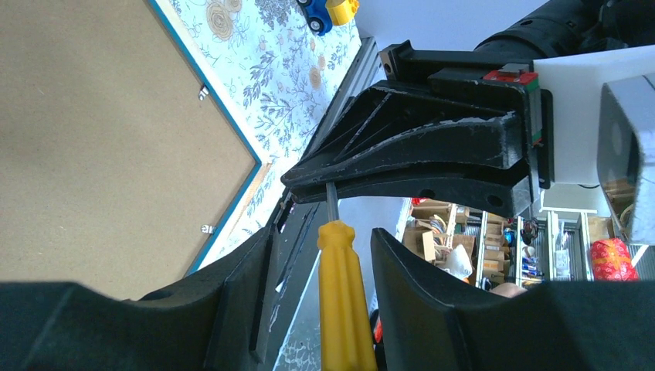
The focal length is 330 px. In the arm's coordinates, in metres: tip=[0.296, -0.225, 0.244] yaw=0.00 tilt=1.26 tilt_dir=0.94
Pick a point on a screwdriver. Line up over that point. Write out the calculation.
Screwdriver: pixel (347, 338)
Spot straight below the gripper: (74, 213)
Error right in the image ≈ -0.040 m, after correcting for the viewing angle (in raw pixels, the point is right of the landing spot)
Error up in the image ≈ -0.026 m
Image right, in the arm's axes = (cos(yaw), sin(yaw)) = (cos(0.00), sin(0.00)) = (1.000, 0.000)
Image up, in the arm's axes = (-sin(yaw), cos(yaw)) = (0.000, 1.000)
Move = error right × image right + error up × image up = -0.040 × (1.000, 0.000) + (-0.026) × (0.000, 1.000) = (-0.040, -0.026) m
Goal = tip + move = (0.296, -0.225) + (-0.040, -0.026) = (0.256, -0.251) m
Length of the move = √((-0.040)² + (-0.026)²) = 0.048 m
Already lined up (within 0.02 m)? 0.048 ≥ 0.02, so no
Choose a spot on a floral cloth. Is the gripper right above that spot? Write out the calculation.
Floral cloth: pixel (280, 66)
Spot straight below the gripper: (74, 213)
Error right in the image ≈ 0.270 m
Error up in the image ≈ 0.204 m
Image right, in the arm's axes = (cos(yaw), sin(yaw)) = (cos(0.00), sin(0.00)) = (1.000, 0.000)
Image up, in the arm's axes = (-sin(yaw), cos(yaw)) = (0.000, 1.000)
Move = error right × image right + error up × image up = 0.270 × (1.000, 0.000) + 0.204 × (0.000, 1.000) = (0.270, 0.204) m
Goal = tip + move = (0.296, -0.225) + (0.270, 0.204) = (0.566, -0.021) m
Length of the move = √(0.270² + 0.204²) = 0.338 m
Lined up (within 0.02 m)? 0.338 ≥ 0.02, so no
